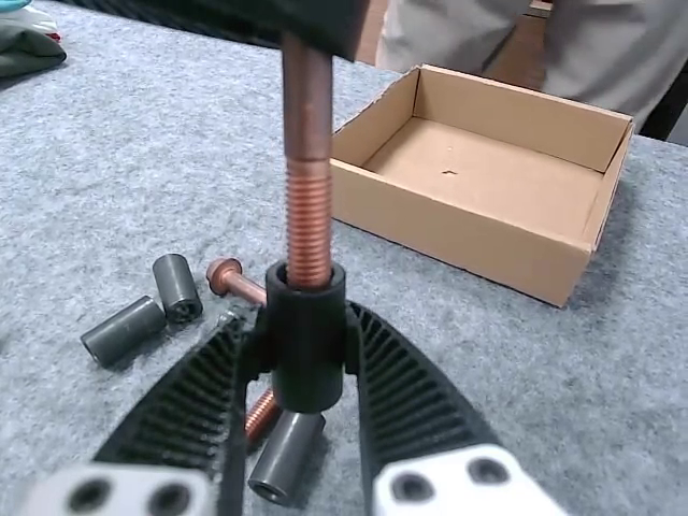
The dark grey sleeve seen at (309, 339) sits 11.7 centimetres from the camera.
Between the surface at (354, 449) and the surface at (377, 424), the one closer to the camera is the surface at (377, 424).
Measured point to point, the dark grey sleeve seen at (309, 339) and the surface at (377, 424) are 3.1 centimetres apart.
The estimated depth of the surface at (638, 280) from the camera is 26.7 centimetres.
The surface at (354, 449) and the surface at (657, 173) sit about 29.1 centimetres from each other.
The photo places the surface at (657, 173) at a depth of 34.0 centimetres.
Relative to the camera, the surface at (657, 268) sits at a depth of 27.4 centimetres.
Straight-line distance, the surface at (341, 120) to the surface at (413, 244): 15.2 centimetres.
